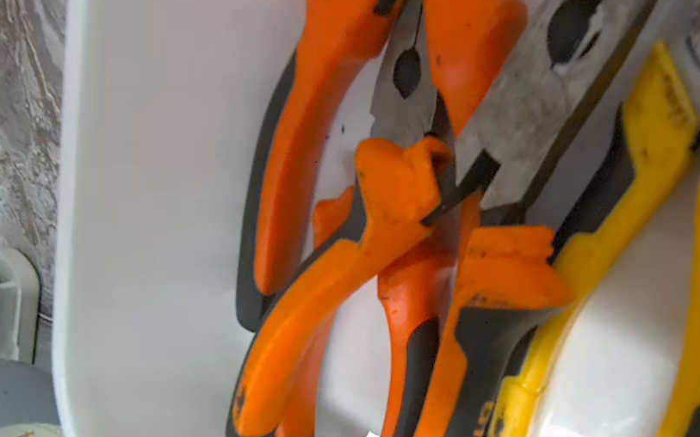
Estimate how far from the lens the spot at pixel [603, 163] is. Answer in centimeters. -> 11.6 cm
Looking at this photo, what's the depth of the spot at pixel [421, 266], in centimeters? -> 13.4 cm
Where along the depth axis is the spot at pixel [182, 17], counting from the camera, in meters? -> 0.144 m
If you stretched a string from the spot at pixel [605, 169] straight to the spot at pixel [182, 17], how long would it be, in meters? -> 0.097 m
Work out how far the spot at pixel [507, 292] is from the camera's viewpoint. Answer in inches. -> 4.1 in
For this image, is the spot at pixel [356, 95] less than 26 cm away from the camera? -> yep
